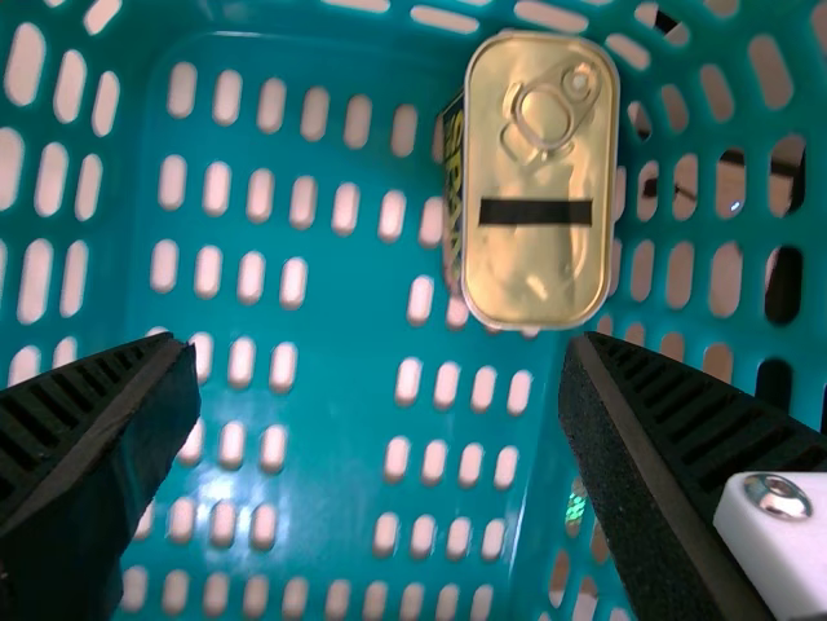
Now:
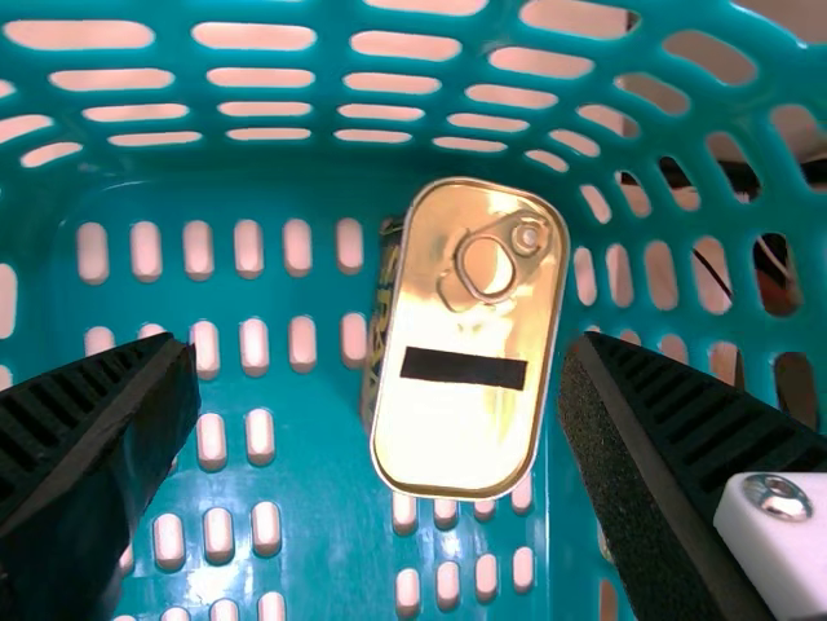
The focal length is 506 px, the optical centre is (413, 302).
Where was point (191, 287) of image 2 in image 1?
[260, 138]
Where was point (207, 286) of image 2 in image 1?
[273, 140]
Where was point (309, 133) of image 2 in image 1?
[388, 6]
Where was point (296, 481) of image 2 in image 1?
[317, 333]
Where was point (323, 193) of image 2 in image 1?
[390, 77]
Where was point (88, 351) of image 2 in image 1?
[164, 174]
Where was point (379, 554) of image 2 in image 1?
[377, 418]
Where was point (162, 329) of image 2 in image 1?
[228, 170]
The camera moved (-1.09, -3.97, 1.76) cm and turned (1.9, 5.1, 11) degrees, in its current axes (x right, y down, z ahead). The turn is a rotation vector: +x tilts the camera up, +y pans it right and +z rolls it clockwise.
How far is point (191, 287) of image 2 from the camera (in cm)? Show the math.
Same point in image 1: (260, 138)
Lens distortion: small
Without the rotation = (260, 138) rotated by (-1.9, -5.1, -11) degrees = (183, 188)
Parallax in y = 188 - 287 = -99 px
Pixels from centre = 188 - 302 = -114 px
Depth = (focal length · move down - pixels from centre · move ahead) / parallax = (506 · (-3.97) - (-114) · 1.76) / (-99) = (-2008.82 - (-200.64)) / (-99) = -1808.18 / (-99) = 18.3 cm
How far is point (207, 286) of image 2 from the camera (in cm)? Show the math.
Same point in image 1: (273, 140)
Lens distortion: small
Without the rotation = (273, 140) rotated by (-1.9, -5.1, -11) degrees = (197, 188)
Parallax in y = 188 - 286 = -98 px
Pixels from centre = 188 - 302 = -114 px
Depth = (focal length · move down - pixels from centre · move ahead) / parallax = (506 · (-3.97) - (-114) · 1.76) / (-98) = (-2008.82 - (-200.64)) / (-98) = -1808.18 / (-98) = 18.5 cm
